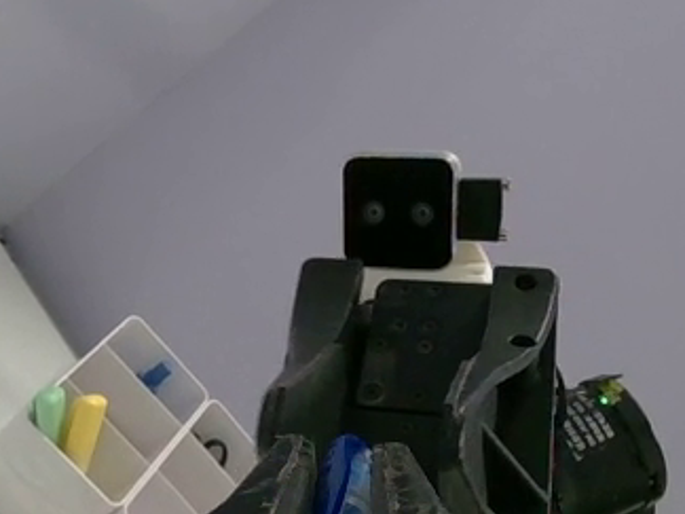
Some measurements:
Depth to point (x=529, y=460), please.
236 millimeters
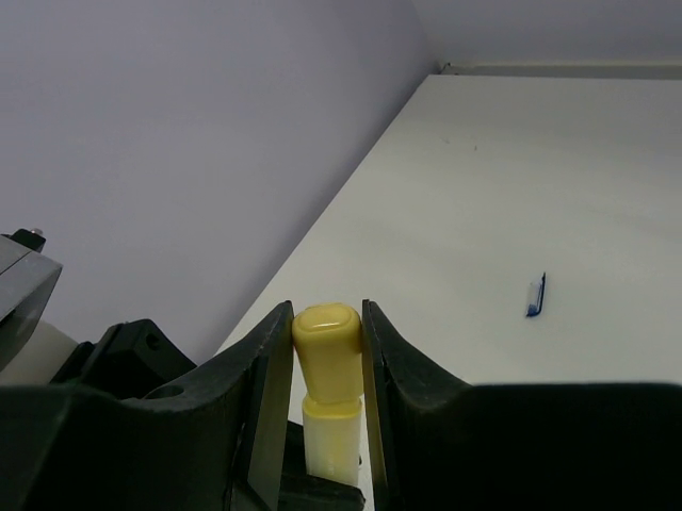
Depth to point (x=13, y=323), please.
112 millimeters
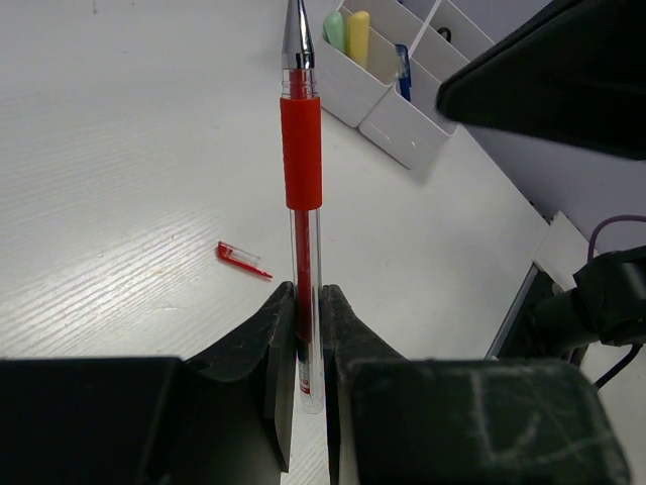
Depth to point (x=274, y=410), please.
85 millimeters
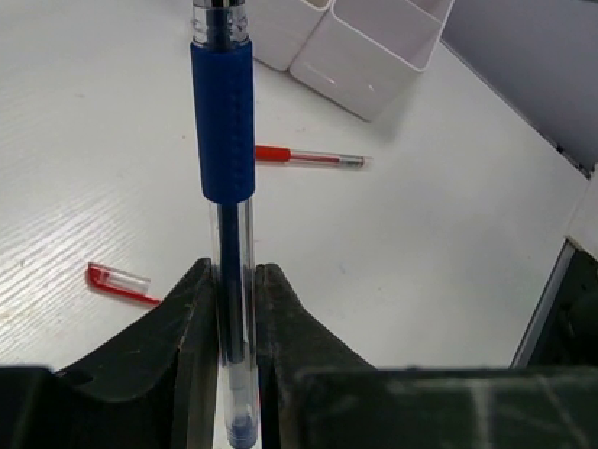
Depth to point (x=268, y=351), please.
87 millimeters
